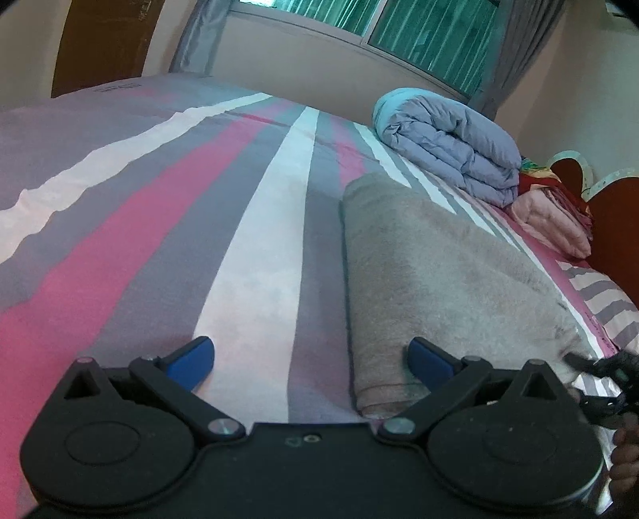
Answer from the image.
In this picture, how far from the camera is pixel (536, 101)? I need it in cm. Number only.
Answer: 132.8
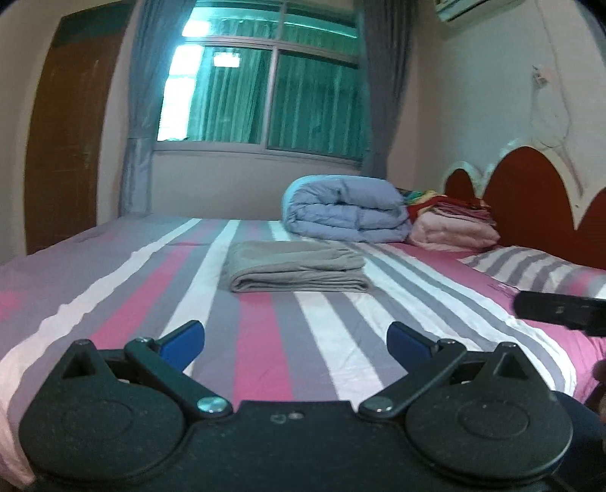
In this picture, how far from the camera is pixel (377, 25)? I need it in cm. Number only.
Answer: 159.9
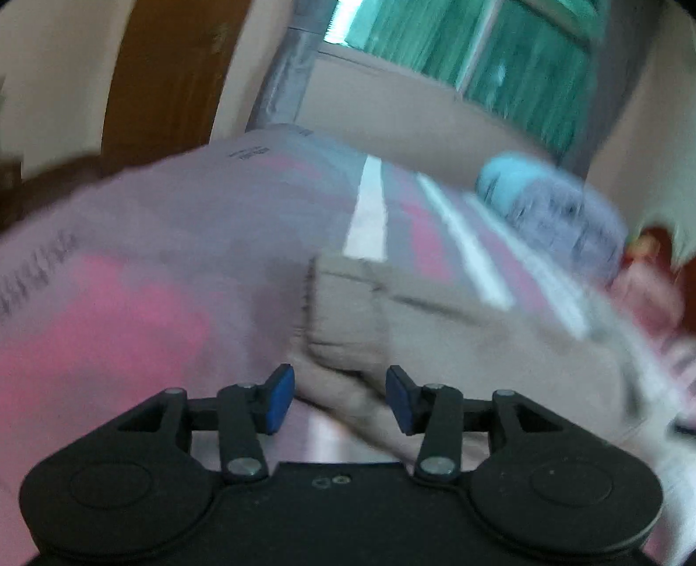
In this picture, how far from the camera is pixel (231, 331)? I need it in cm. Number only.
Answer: 23.0
